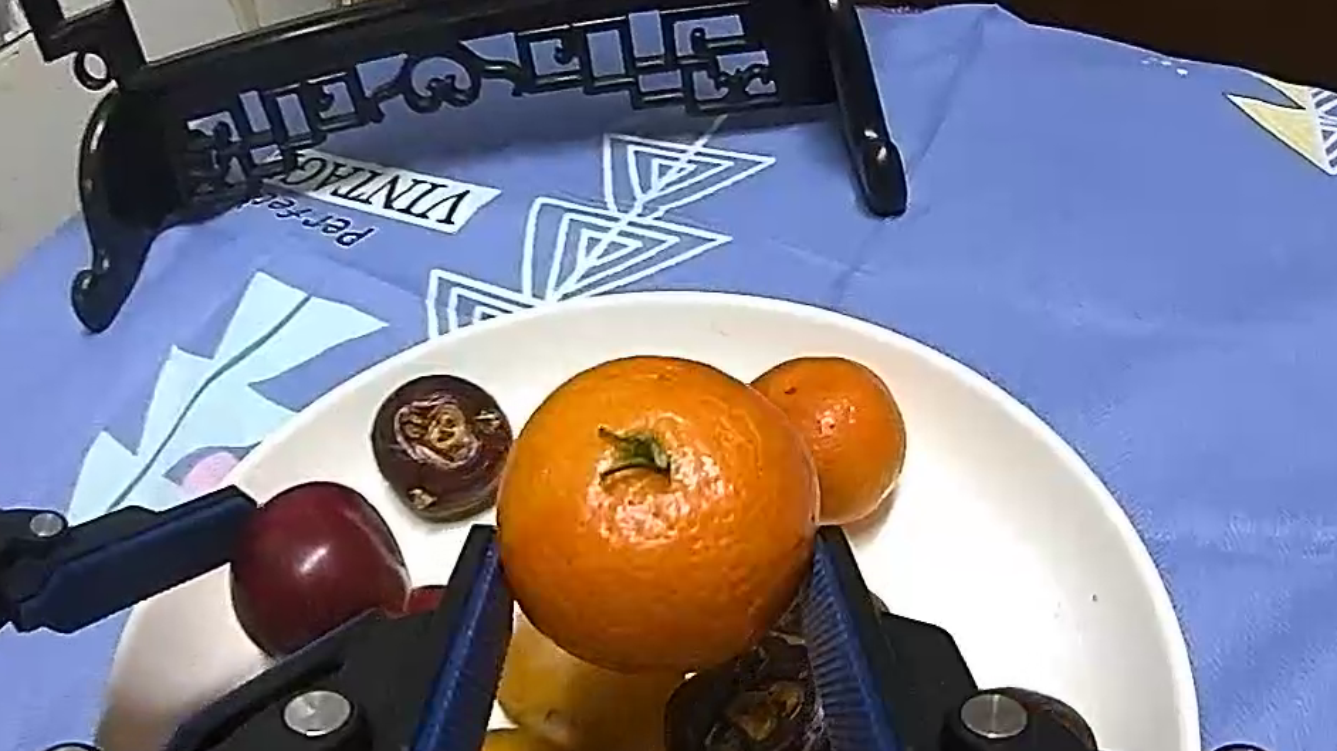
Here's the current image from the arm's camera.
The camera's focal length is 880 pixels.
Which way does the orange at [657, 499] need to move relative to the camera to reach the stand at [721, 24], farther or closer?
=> farther
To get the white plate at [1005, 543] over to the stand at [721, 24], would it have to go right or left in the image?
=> left
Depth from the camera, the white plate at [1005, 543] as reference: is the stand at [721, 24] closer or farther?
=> farther
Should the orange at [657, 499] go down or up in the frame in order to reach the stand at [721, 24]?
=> up
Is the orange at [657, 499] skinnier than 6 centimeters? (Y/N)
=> Y
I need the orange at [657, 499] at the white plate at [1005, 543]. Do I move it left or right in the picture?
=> right
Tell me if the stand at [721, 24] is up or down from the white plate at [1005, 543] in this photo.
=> up
